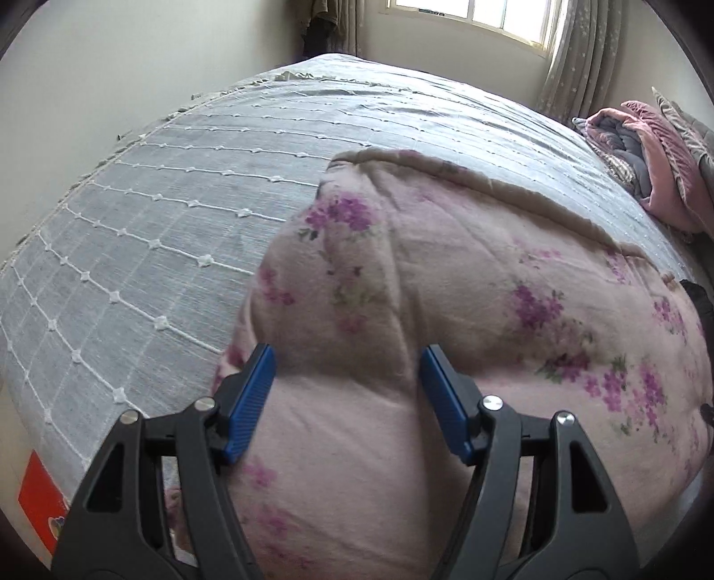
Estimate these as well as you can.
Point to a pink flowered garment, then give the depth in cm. [446, 312], 12.8 cm
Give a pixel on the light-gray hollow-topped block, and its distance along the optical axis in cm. not in this picture
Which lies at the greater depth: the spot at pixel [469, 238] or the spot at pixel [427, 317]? the spot at pixel [469, 238]
